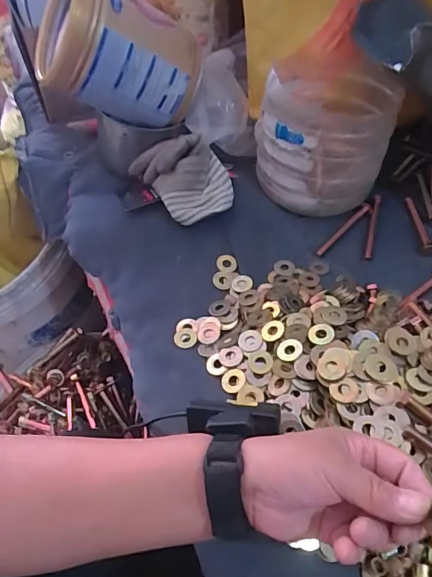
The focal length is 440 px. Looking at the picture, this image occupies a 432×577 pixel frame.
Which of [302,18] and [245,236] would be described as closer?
[245,236]

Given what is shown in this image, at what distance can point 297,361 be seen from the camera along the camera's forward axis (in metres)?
0.406

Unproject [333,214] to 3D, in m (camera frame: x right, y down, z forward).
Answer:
(0.156, -0.098, 0.582)

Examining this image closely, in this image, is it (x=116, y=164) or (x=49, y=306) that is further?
(x=49, y=306)

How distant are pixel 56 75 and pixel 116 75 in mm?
109

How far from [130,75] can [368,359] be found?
412 millimetres

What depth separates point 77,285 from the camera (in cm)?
75.0

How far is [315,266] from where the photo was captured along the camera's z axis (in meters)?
0.534

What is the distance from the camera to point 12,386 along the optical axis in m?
0.676

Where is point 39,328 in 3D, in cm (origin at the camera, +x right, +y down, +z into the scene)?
(-29.4, 6.7, 73.6)

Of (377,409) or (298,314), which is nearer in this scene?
(377,409)

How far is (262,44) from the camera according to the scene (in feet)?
2.283

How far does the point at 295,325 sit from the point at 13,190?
49.2cm

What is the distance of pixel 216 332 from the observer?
465mm

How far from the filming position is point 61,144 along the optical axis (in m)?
0.678

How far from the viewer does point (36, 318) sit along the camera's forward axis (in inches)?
28.20

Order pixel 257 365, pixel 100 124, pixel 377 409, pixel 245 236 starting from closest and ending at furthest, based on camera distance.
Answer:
pixel 377 409, pixel 257 365, pixel 245 236, pixel 100 124

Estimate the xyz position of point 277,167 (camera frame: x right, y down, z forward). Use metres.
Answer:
(0.077, -0.150, 0.549)

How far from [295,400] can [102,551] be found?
0.195m

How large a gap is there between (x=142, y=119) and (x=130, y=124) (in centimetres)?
1.8

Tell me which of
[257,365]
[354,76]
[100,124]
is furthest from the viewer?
[100,124]

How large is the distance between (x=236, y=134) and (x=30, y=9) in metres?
0.347

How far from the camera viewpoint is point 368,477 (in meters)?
0.267
